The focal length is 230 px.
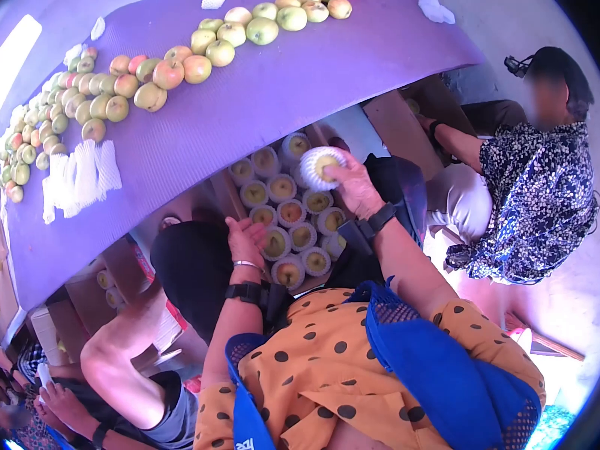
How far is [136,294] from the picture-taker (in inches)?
20.60

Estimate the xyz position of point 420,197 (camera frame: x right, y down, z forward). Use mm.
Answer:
(229, -50, 390)

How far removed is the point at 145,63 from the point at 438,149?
0.81 m

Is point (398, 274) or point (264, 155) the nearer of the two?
point (398, 274)

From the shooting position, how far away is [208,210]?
0.77 meters

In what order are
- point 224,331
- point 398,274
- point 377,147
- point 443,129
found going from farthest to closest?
point 377,147, point 443,129, point 398,274, point 224,331

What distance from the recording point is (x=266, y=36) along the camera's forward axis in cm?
35.5

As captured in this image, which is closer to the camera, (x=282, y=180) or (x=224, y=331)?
(x=224, y=331)

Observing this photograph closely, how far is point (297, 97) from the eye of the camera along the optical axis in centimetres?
38.8

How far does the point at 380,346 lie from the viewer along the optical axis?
201 millimetres

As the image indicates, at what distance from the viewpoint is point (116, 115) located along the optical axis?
0.33 meters

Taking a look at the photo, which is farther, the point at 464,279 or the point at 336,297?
the point at 464,279

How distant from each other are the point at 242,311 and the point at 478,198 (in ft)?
1.68

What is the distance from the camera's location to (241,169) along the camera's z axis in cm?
63.5

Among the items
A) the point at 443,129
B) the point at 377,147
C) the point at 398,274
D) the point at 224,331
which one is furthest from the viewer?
the point at 377,147

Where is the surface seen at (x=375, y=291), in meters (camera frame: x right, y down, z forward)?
(0.099, 0.085, 0.279)

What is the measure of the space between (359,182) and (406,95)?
779 mm

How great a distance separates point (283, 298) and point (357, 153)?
0.62 metres

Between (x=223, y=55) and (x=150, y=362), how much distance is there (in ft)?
2.65

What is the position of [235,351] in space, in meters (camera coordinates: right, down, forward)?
(-0.090, 0.185, 0.288)

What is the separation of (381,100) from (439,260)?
0.69 m

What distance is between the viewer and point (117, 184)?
0.34 m

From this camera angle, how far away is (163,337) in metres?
0.54
